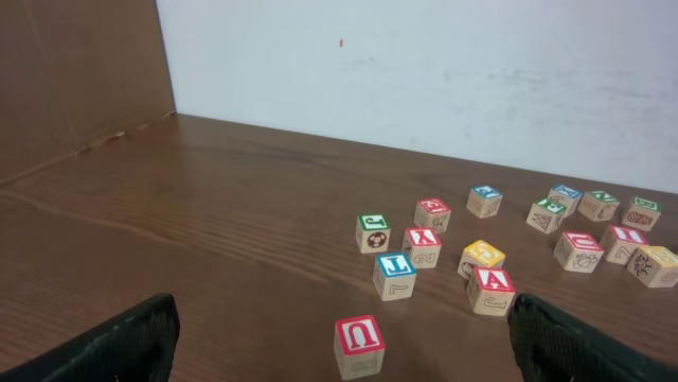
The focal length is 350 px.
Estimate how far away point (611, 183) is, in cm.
54.9
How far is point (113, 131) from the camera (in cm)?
58.8
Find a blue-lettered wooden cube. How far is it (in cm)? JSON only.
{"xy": [394, 275], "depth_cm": 30.3}
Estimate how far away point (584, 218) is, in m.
0.456
